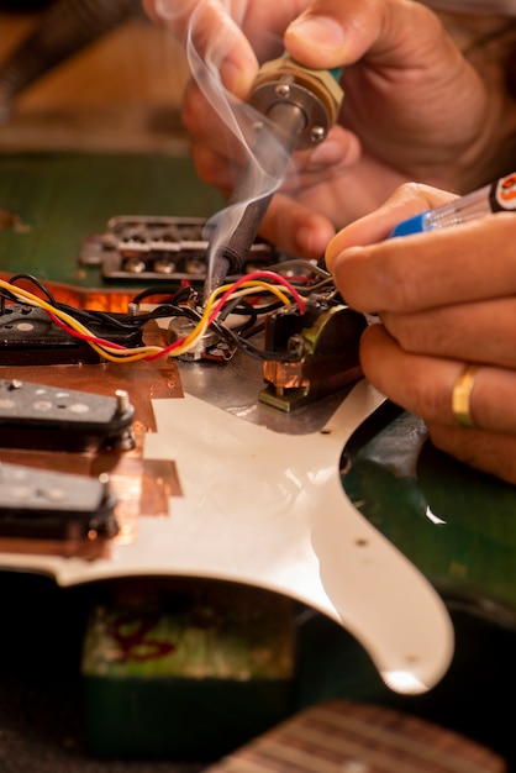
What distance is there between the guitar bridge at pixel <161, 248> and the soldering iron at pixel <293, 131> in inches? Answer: 3.3 inches.
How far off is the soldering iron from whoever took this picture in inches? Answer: 22.9 inches.
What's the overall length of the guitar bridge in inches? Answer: 3.3 inches.
